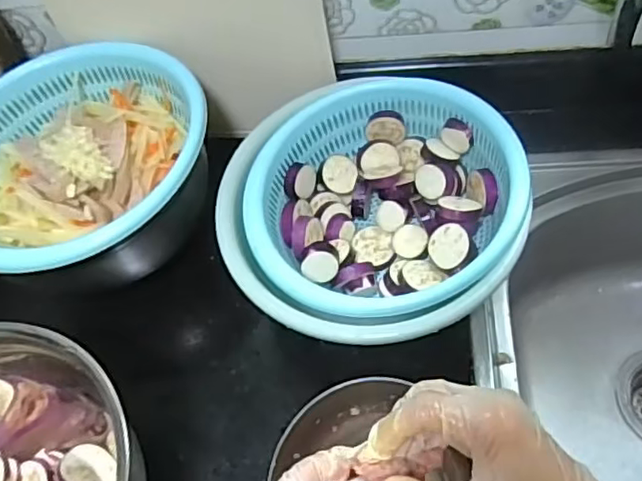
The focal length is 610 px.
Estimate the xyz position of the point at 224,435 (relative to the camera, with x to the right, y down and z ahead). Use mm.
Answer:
(-73, 155, 515)

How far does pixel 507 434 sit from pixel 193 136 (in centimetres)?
34.1

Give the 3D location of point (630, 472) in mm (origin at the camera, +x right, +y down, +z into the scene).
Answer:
(324, 241, 623)

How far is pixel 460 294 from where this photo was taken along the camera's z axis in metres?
0.445

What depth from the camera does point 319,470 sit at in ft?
1.130

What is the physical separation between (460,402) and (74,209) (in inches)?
14.52

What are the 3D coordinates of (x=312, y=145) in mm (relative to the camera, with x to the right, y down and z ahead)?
(-5, -90, 571)

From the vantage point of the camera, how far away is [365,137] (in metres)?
0.583

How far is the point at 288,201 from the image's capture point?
555 millimetres

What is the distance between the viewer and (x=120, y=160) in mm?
546

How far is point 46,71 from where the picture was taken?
1.898 ft

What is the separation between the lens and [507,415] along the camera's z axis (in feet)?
0.979

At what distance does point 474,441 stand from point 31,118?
1.654 ft

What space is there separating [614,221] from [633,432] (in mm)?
289

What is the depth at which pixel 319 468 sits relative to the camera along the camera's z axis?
345 mm

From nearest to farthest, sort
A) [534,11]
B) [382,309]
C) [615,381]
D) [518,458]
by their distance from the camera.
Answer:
1. [518,458]
2. [382,309]
3. [534,11]
4. [615,381]

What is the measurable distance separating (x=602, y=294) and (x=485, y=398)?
0.473 m

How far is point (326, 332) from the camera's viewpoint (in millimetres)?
446

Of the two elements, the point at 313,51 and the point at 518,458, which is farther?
the point at 313,51

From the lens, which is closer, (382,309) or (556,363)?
(382,309)

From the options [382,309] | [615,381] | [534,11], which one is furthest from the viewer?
[615,381]

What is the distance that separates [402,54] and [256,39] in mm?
146

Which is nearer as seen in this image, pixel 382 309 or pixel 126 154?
pixel 382 309
